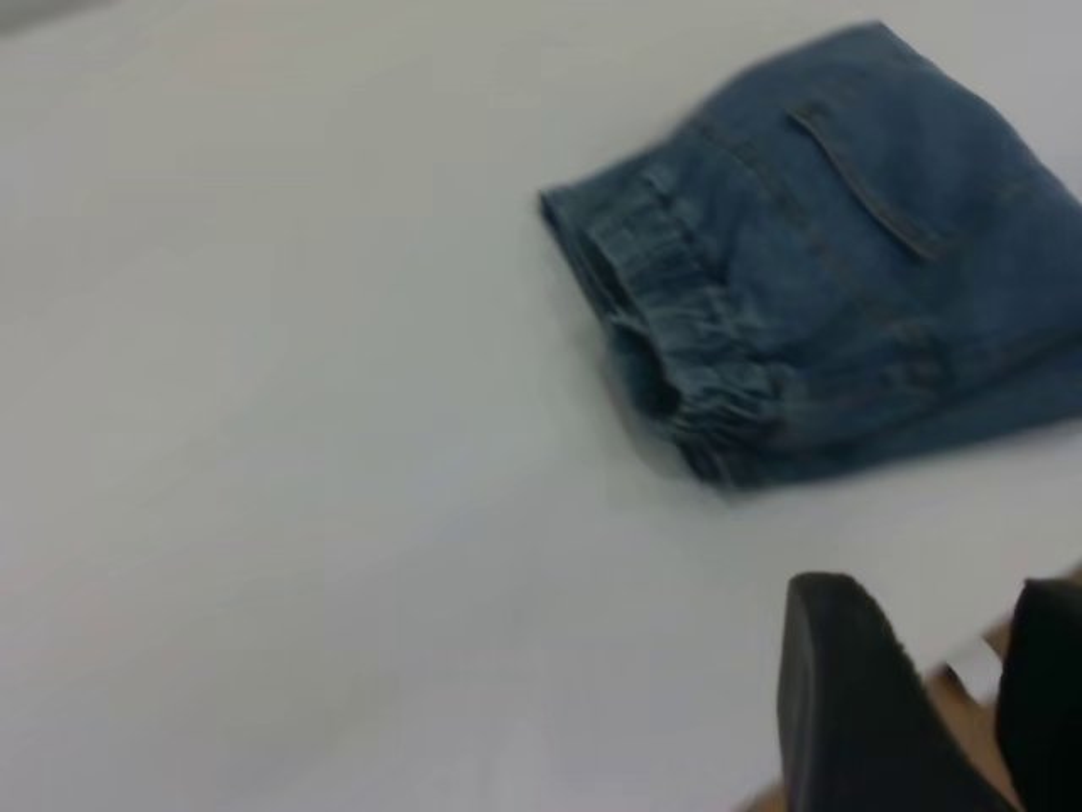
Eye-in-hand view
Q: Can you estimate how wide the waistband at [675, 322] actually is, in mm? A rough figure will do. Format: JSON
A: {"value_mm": 58}
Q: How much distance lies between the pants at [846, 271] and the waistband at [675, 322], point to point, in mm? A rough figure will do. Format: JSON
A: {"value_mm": 93}
